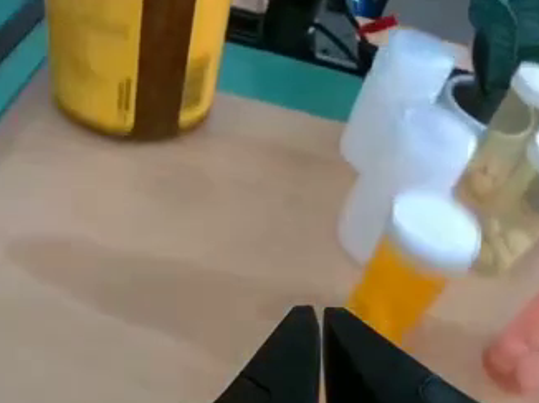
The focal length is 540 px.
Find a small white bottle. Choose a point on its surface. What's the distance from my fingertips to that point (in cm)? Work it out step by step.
Where the fingertips would meet: at (331, 337), depth ≈ 10.9 cm
Small white bottle: at (412, 65), depth ≈ 21.8 cm
Forward = object depth - fingertip depth = 21.8 - 10.9 = 10.9 cm
Right of the fingertips ≈ 4.4 cm
Down from the fingertips ≈ -9.2 cm
Distance = √(forward² + right² + down²) = √(10.9² + 4.4² + (-9.2)²) = 14.9 cm
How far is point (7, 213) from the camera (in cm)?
18.7
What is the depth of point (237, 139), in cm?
24.8
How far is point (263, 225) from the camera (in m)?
0.21
